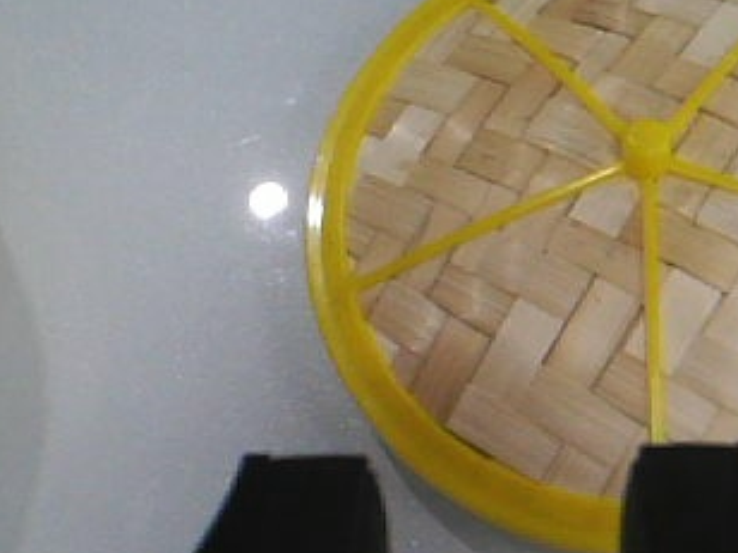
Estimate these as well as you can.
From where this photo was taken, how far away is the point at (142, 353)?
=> 395 millimeters or so.
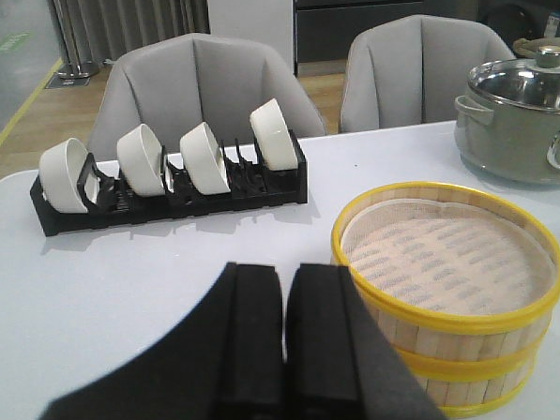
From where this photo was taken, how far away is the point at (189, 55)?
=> 993 millimeters or so.
